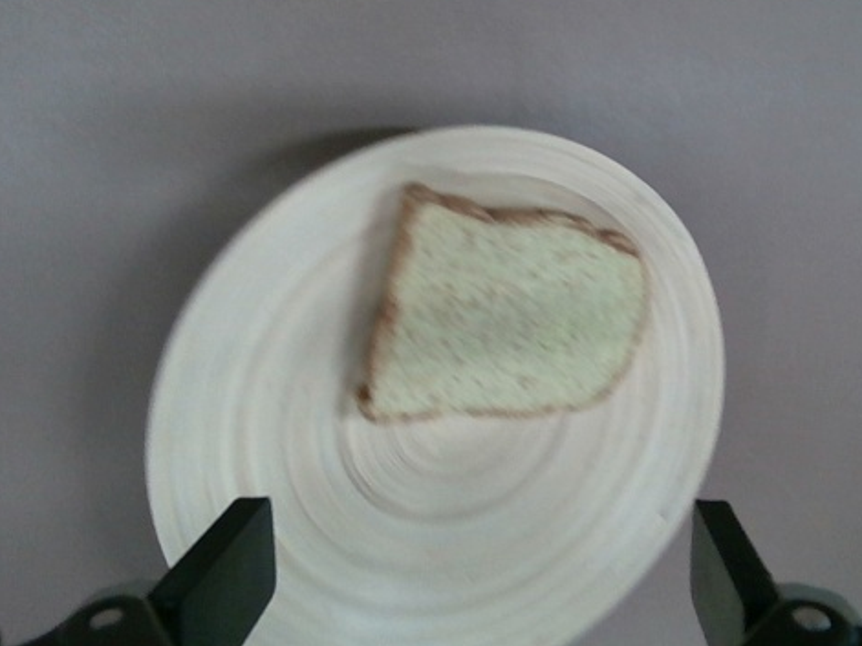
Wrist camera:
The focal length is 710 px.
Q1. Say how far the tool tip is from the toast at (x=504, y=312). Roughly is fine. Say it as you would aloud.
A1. One hundred ninety-four millimetres.

